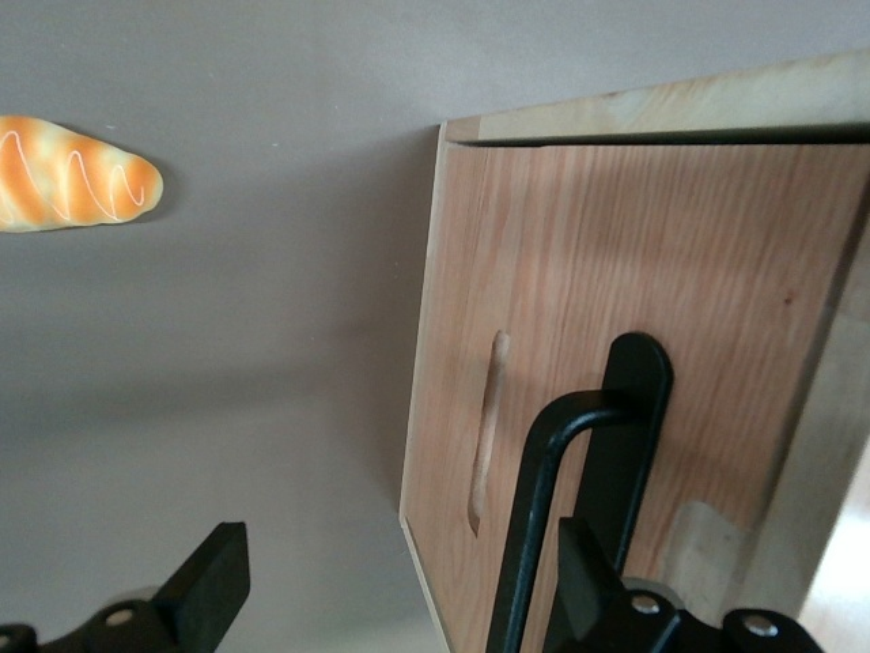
the striped orange bread roll seen at (68, 173) separation from fingertips (mm):
277
the slim black bar handle seen at (536, 517) depth from viewpoint (mm):
168
hand-cam up/down offset from the gripper axis to the slim black bar handle seen at (536, 517) (mm; count up as positive):
-7
